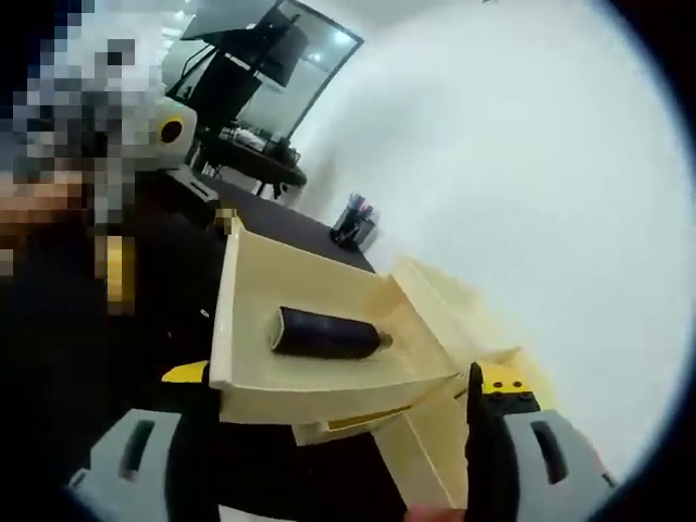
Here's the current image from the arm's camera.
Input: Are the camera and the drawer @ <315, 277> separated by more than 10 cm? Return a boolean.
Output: True
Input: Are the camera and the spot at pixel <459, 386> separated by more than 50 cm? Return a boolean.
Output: False
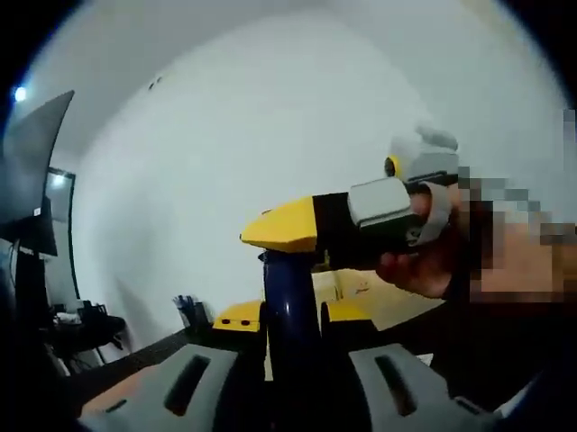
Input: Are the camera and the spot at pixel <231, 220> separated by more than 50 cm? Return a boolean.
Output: True
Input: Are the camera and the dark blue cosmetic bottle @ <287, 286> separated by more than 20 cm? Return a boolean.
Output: False
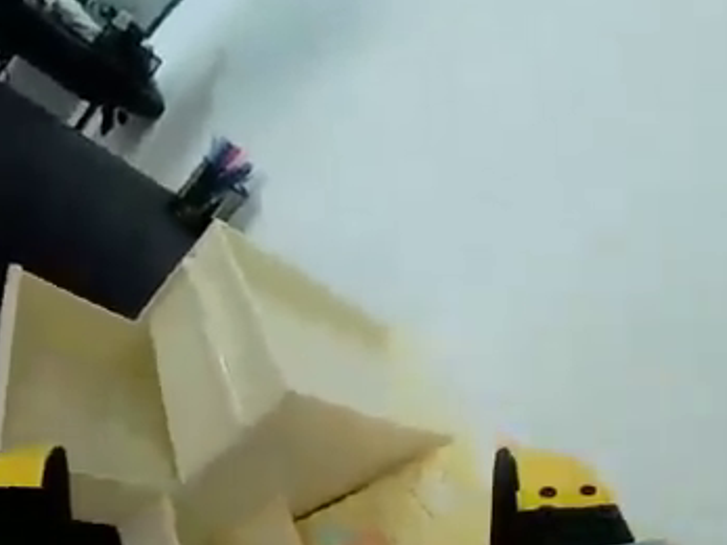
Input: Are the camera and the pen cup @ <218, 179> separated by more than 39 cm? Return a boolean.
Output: True
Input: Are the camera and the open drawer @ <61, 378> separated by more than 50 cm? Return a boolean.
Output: False
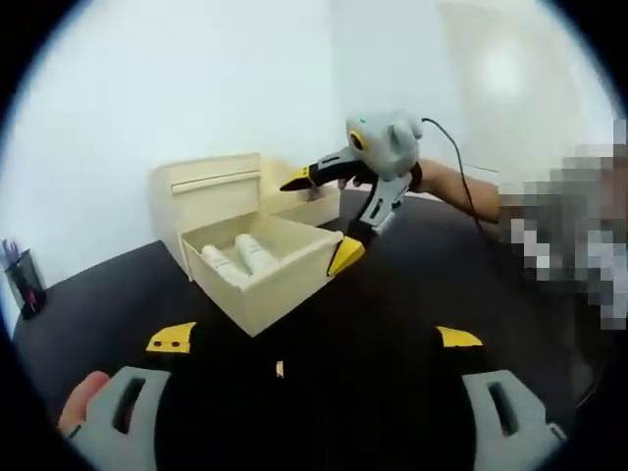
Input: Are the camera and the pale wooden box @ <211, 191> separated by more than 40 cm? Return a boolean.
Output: False
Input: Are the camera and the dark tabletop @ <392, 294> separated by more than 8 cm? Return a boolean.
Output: True
